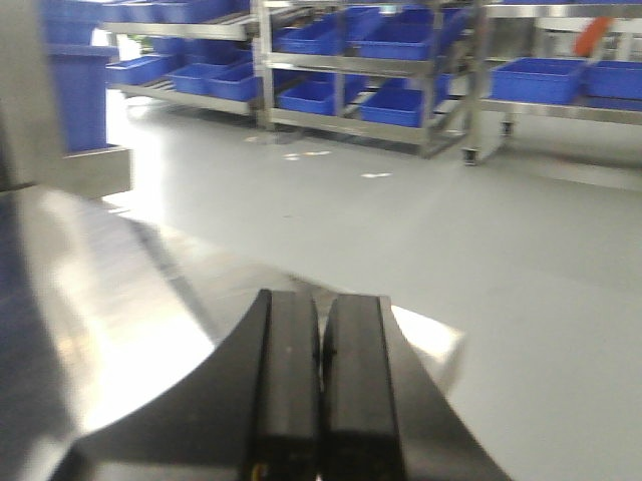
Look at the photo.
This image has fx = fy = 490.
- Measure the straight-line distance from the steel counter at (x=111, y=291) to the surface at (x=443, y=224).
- The steel counter at (x=111, y=291) and the surface at (x=443, y=224) are 1.86 m apart.
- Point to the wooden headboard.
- The camera can't see the wooden headboard from here.
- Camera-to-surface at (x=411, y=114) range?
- The depth of the surface at (x=411, y=114) is 2.82 m.
